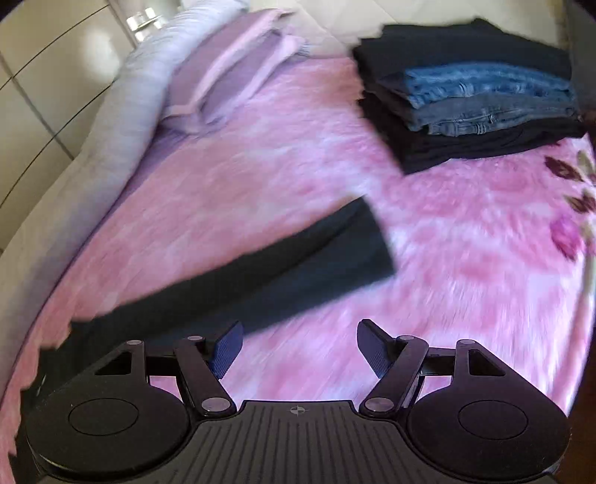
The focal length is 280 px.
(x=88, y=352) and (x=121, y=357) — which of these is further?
(x=88, y=352)

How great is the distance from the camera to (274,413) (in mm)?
55

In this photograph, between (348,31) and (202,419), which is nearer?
(202,419)

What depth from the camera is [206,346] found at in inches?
3.66

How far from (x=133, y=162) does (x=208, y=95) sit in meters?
0.211

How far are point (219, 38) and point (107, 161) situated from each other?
1.204 ft

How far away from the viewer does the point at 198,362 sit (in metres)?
0.077

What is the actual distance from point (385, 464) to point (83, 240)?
519 mm

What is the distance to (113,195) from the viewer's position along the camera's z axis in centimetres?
40.5

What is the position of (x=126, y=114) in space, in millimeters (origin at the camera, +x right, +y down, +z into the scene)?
(-369, -304, 439)

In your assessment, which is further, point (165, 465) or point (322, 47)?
point (322, 47)

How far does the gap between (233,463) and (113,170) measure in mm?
612

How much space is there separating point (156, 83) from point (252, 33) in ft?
0.848

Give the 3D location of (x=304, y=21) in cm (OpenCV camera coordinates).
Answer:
(0.9, -61.4, 52.2)

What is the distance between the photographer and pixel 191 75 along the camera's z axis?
1.485 feet

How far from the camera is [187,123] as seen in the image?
0.449 meters

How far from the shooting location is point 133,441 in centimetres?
3.9

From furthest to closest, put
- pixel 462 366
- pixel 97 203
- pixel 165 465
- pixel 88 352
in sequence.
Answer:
pixel 97 203, pixel 88 352, pixel 462 366, pixel 165 465

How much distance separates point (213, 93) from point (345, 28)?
0.362 m

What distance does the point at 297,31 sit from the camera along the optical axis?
0.549 meters

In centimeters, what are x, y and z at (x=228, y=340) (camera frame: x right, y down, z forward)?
(-2.9, 3.3, 10.4)

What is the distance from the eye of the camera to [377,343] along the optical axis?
10.3cm

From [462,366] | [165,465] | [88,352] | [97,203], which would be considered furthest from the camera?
[97,203]
